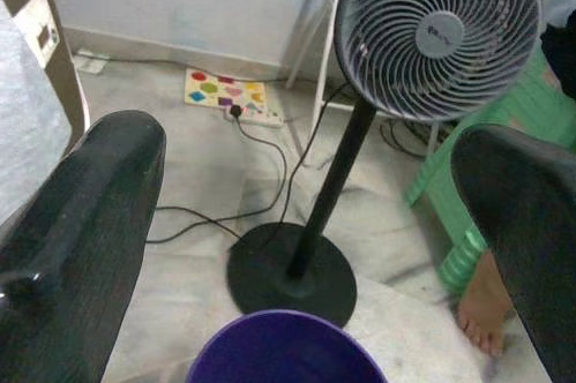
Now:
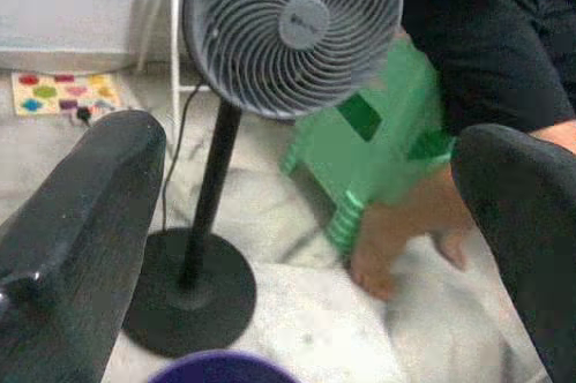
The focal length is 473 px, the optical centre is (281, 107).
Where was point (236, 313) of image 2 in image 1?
[332, 314]
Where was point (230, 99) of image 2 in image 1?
[363, 93]
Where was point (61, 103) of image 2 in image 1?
[220, 99]
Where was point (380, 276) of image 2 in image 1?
[489, 327]
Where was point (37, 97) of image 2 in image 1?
[202, 91]
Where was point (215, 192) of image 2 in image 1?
[335, 189]
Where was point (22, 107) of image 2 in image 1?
[189, 97]
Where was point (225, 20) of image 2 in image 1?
[369, 23]
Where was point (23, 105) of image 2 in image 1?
[190, 95]
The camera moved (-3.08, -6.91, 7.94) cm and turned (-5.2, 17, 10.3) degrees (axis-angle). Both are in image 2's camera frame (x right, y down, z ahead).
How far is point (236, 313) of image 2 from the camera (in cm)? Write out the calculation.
Same point in image 1: (332, 314)
Lens distortion: small
With the camera's turn undone = (332, 314) rotated by (5.2, -17, -10.3) degrees = (223, 265)
Disparity in y = 265 - 313 = -48 px
Pixels from centre = 265 - 107 = 158 px
Depth = (focal length * move down - pixels from centre * move ahead) / disparity = (473 * (-6.91) - 158 * 7.94) / (-48) = (-3268.43 - 1254.52) / (-48) = -4522.95 / (-48) = 94.2 cm
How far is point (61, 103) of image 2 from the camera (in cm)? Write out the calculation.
Same point in image 1: (220, 99)
Lens distortion: small
With the camera's turn undone = (220, 99) rotated by (5.2, -17, -10.3) degrees = (62, 79)
Disparity in y = 79 - 103 = -24 px
Pixels from centre = 79 - 107 = -28 px
Depth = (focal length * move down - pixels from centre * move ahead) / disparity = (473 * (-6.91) - (-28) * 7.94) / (-24) = (-3268.43 - (-222.32)) / (-24) = -3046.11 / (-24) = 126.9 cm
